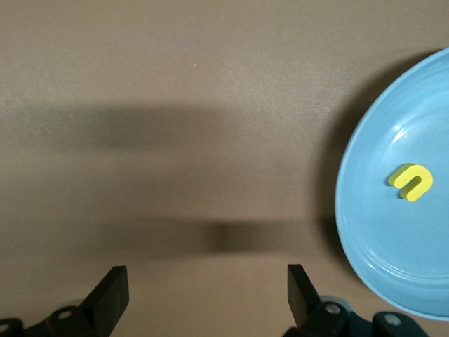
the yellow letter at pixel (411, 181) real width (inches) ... 0.9
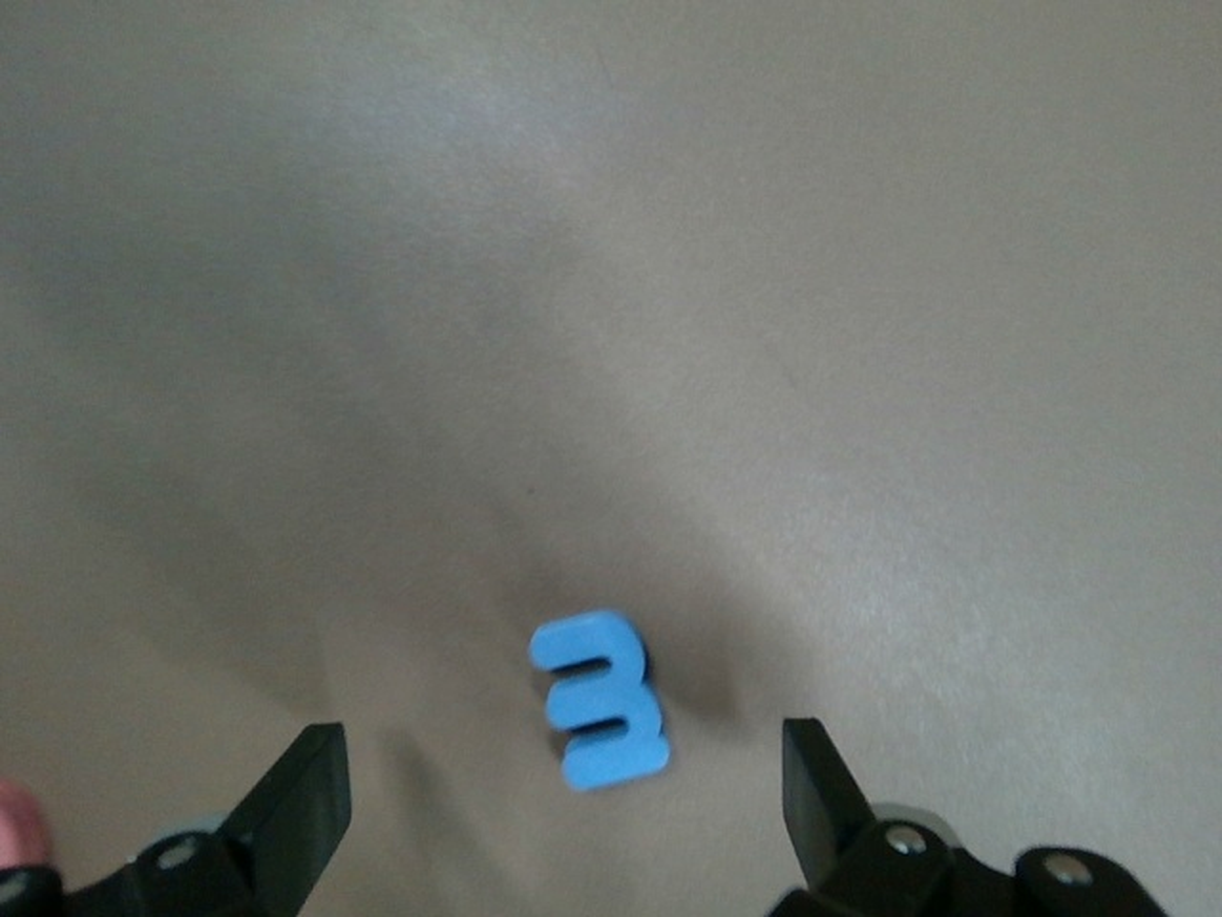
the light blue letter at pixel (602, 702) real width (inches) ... 0.9
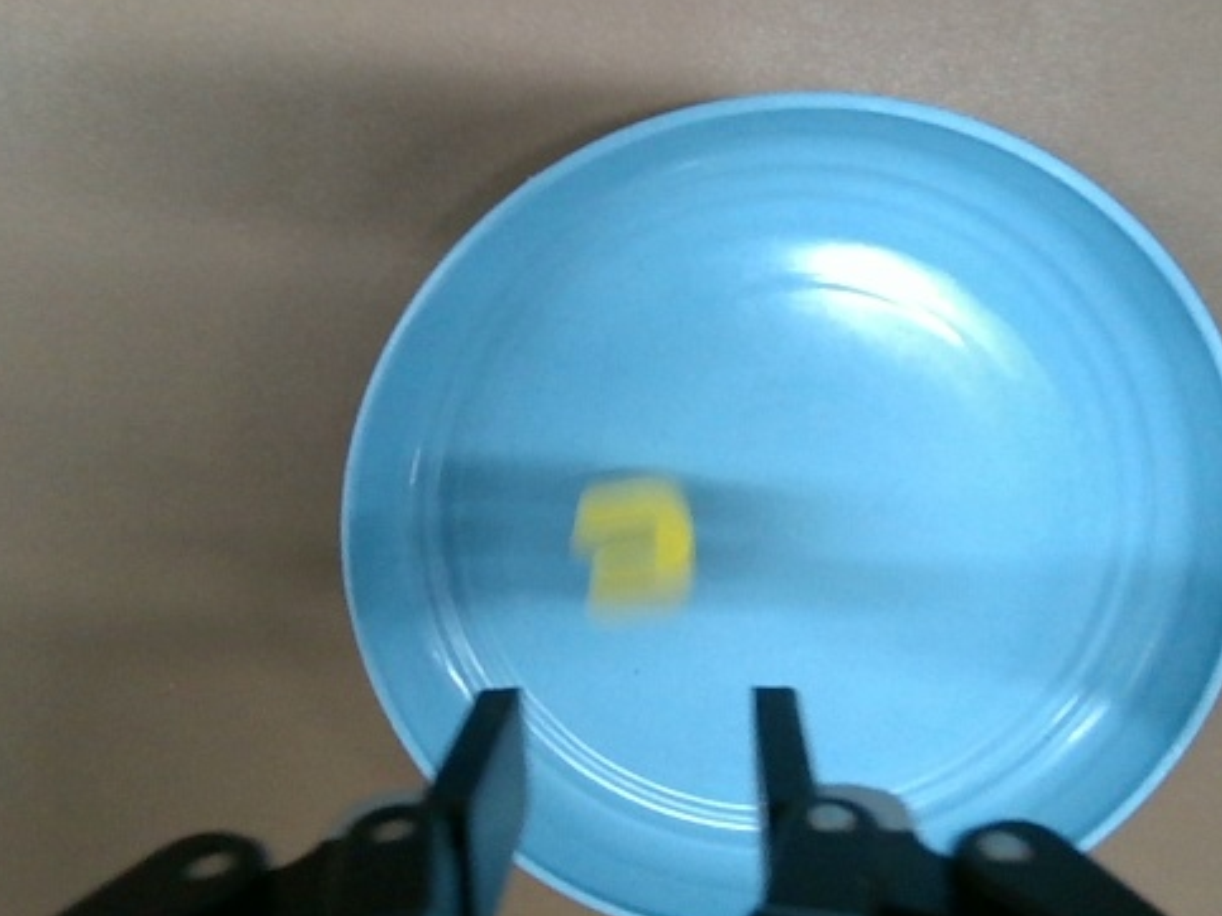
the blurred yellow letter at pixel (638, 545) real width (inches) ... 1.1
